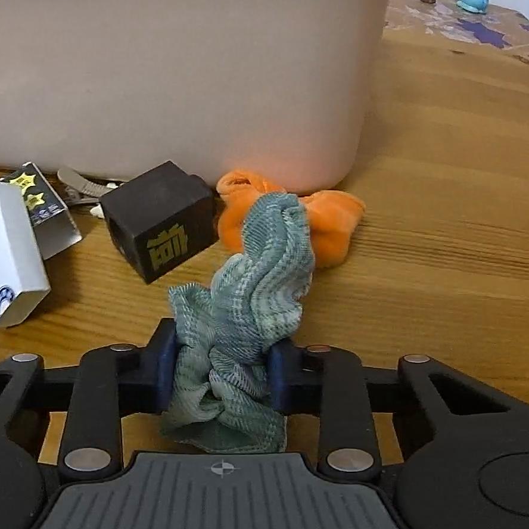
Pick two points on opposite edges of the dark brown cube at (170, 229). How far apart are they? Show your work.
True size ≈ 4.3 cm
Edges: (138, 176), (189, 259)
Apparent size = √((189 - 138)² + (259 - 176)²) = 97 px
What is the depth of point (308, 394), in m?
0.09
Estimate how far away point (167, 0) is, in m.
0.15
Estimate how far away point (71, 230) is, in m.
0.21
